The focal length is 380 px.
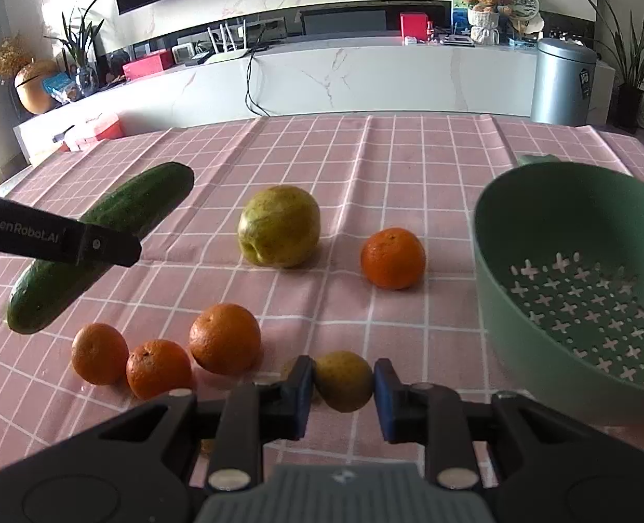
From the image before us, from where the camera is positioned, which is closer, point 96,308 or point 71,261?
point 71,261

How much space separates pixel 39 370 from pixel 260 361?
0.686ft

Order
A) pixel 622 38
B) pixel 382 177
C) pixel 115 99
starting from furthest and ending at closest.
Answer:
pixel 115 99
pixel 622 38
pixel 382 177

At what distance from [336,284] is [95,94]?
2.15 meters

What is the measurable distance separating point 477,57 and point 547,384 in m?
1.64

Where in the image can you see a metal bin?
(564, 81)

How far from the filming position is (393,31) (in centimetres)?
164.0

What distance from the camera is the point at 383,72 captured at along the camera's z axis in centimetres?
152.9

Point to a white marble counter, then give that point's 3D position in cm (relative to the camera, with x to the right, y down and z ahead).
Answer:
(351, 76), at (11.8, -80.5, 156.1)

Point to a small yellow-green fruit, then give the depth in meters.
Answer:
(343, 380), 0.134 meters

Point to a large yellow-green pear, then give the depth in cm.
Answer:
(281,227), 27.7 cm

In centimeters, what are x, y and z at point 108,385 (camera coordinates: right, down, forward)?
(-15.5, 8.6, 23.9)

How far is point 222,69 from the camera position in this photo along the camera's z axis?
5.263ft

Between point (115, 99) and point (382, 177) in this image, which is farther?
point (115, 99)

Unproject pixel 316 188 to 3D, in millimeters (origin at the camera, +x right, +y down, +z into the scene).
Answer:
(-6, -76, 405)

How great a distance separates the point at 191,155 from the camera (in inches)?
20.81

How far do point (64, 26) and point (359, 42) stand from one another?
1653 mm

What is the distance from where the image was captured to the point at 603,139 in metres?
0.44

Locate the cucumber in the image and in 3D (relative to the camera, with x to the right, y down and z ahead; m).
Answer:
(143, 206), at (-0.107, -0.034, 0.216)

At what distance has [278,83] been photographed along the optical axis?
162.7cm

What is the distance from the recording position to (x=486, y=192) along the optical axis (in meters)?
0.23

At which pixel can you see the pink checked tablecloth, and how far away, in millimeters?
[403, 159], 434 millimeters

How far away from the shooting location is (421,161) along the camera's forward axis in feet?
1.40
